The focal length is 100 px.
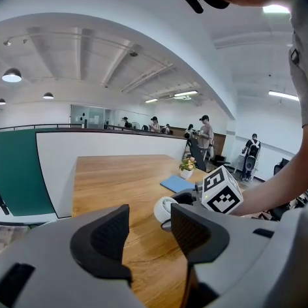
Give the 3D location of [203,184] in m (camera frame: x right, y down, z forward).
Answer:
(0.116, 0.071, 0.215)

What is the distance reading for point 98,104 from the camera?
16.018 ft

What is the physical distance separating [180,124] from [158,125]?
224.8cm

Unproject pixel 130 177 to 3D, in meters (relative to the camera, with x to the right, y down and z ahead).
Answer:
(-0.136, 0.141, 0.562)

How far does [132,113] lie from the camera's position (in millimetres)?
5849

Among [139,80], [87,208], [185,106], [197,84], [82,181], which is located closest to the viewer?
[87,208]

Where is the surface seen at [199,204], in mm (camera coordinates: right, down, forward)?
(107, 117, 207)

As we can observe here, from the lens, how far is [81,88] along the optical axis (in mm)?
4097

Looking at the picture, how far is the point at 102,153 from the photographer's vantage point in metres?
0.826

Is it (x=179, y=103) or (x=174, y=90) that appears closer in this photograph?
(x=174, y=90)

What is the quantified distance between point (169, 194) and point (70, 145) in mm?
817

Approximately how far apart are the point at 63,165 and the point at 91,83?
619.1 centimetres

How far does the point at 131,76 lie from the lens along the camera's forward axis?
3811 mm

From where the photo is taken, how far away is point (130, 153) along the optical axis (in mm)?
1004

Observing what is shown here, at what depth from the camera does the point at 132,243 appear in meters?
0.207

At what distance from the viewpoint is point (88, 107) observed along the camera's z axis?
4855 mm

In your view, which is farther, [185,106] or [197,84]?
[185,106]

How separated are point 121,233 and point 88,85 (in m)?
6.818

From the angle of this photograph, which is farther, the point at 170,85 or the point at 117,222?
the point at 170,85

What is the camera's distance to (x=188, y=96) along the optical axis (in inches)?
153.65

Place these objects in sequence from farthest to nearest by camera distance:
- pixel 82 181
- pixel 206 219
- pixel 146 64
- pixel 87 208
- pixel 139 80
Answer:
pixel 139 80, pixel 146 64, pixel 82 181, pixel 87 208, pixel 206 219

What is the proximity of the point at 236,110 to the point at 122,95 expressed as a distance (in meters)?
5.986

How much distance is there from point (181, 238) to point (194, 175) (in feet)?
2.418
